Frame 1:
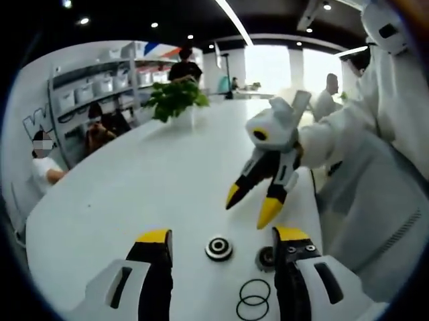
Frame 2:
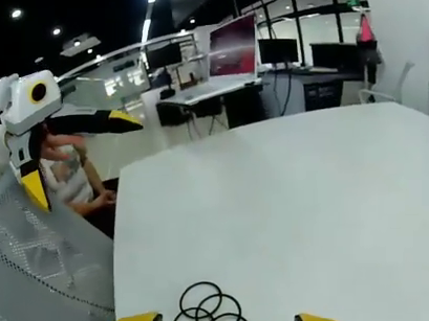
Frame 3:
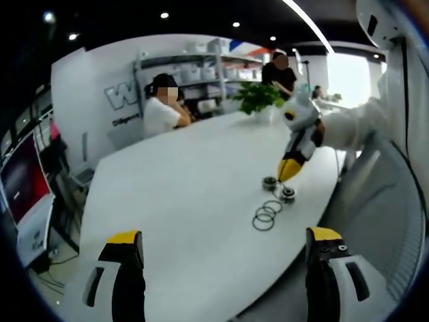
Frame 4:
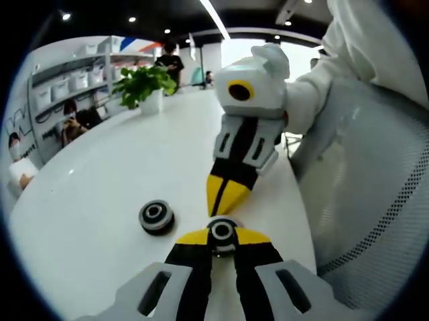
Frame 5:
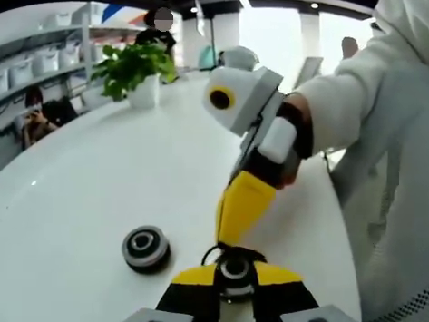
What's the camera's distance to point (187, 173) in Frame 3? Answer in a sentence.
It's roughly 48.8 cm from the lens.
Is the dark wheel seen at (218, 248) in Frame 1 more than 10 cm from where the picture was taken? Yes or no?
Yes
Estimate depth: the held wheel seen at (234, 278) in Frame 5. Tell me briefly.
Estimated at 10.6 cm.
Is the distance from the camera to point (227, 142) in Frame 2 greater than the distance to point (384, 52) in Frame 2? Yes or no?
No
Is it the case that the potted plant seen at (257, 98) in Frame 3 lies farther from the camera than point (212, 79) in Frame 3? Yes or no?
No
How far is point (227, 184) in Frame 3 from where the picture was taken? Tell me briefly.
Looks like 40.2 cm.
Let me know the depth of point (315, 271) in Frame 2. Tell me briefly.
Looks like 18.4 cm.
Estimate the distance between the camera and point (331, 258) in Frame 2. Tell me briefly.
19.5 cm from the camera.
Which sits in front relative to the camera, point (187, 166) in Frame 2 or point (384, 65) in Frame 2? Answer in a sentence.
Pretty sure it's point (187, 166) in Frame 2.
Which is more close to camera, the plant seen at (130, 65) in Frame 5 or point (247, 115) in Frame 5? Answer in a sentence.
Point (247, 115) in Frame 5 is nearer.
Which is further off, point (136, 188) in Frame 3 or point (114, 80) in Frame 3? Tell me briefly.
Point (114, 80) in Frame 3, I'd say.
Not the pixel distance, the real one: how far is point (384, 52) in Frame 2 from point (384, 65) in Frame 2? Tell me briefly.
Somewhere around 14.2 cm.
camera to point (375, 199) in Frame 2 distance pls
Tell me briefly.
Maybe 25.7 cm.
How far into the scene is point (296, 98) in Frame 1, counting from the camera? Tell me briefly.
Maybe 98.2 cm.
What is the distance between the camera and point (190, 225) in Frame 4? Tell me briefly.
Maybe 14.8 cm.
